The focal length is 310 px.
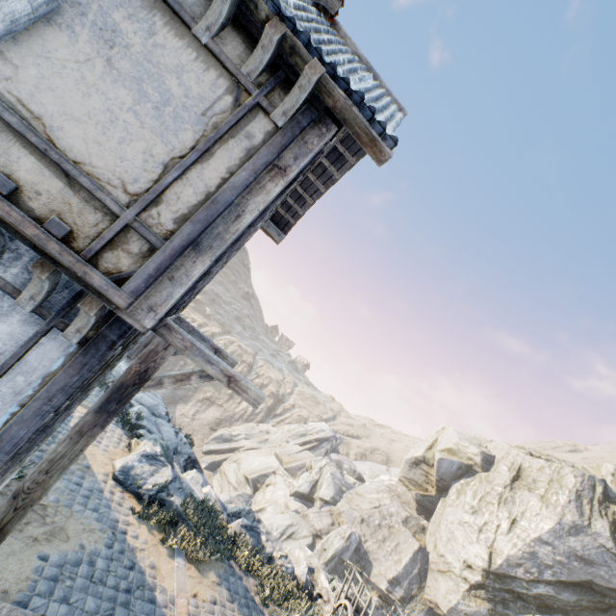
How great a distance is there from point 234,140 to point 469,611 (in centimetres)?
2956

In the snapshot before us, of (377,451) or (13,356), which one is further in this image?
(377,451)

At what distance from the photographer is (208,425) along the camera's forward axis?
39.4 meters

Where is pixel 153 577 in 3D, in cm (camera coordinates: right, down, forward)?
(-298, 518, 593)

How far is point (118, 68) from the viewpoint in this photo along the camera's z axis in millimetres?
2775

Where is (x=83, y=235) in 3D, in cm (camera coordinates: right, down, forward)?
(-196, -63, 269)

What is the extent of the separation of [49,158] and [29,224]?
1.92ft

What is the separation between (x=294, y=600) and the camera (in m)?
8.32

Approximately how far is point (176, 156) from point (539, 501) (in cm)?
3112

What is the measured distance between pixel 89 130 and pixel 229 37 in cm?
168

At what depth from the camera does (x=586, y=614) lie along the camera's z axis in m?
18.7

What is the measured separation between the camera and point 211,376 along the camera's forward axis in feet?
12.0

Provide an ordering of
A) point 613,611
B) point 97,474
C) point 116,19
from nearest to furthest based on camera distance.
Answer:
point 116,19 < point 97,474 < point 613,611

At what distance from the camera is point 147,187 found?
2.86 m

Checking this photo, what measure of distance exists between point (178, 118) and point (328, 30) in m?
3.70

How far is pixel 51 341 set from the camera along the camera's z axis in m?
3.09

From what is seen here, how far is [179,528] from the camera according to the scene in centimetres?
729

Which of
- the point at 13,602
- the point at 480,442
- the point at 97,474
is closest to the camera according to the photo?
the point at 13,602

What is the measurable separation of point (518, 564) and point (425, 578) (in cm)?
696

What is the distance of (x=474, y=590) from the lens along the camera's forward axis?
20656mm

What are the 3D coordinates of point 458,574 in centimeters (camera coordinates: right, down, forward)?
(1060, 1873, 2167)

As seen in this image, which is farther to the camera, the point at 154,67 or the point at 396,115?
the point at 396,115

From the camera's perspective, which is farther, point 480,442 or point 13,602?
point 480,442
